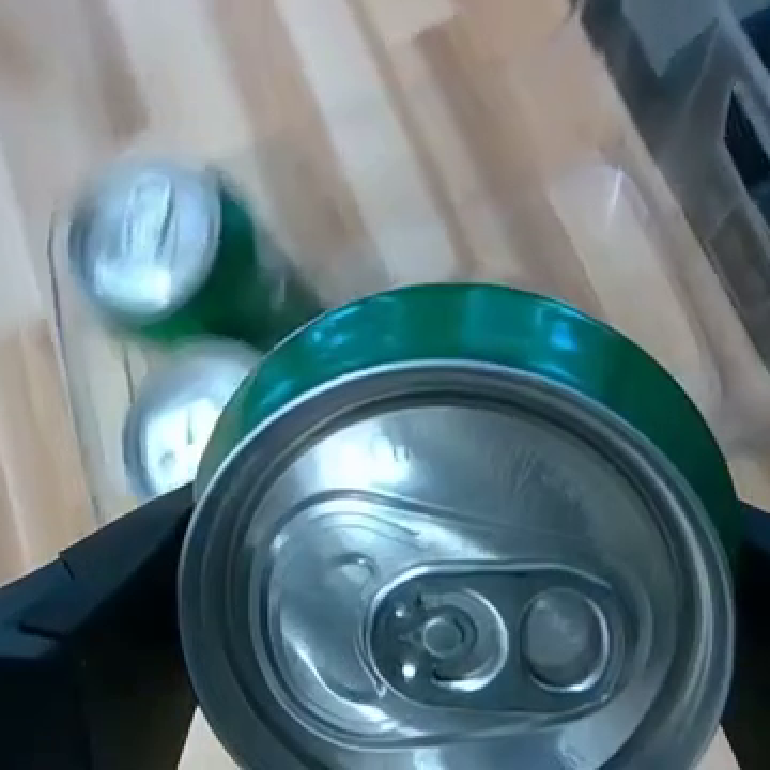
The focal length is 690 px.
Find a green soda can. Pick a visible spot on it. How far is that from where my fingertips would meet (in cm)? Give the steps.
Where the fingertips would meet: pixel (447, 512), depth ≈ 11.0 cm
Green soda can: pixel (185, 270), depth ≈ 22.2 cm
Ahead = object depth − fingertip depth = 22.2 − 11.0 = 11.2 cm
Right of the fingertips ≈ -7.4 cm
Down from the fingertips ≈ -5.8 cm
Total distance = √(ahead² + right² + down²) = √(11.2² + (-7.4)² + (-5.8)²) = 14.6 cm
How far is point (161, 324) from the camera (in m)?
0.23
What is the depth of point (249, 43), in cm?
39.0
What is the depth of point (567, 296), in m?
0.33
